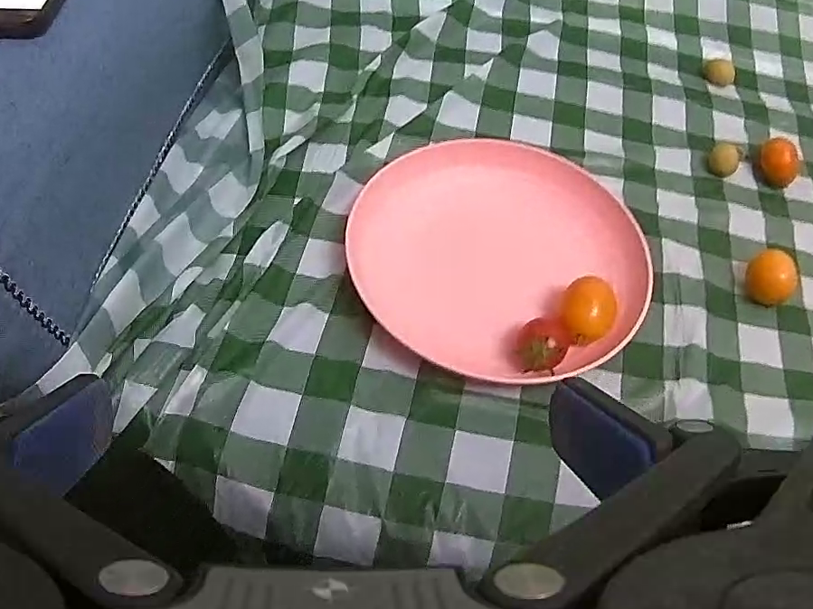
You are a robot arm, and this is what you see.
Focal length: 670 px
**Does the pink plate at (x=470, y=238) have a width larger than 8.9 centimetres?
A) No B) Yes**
B)

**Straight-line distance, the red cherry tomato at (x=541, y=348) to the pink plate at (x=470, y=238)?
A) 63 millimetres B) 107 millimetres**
B)

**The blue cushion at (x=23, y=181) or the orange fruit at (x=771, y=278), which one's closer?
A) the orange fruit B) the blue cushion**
B)

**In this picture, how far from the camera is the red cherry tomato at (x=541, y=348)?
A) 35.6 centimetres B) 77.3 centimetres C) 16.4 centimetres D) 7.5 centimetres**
A)

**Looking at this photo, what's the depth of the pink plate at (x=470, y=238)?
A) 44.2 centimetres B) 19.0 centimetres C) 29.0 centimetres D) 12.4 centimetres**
A)

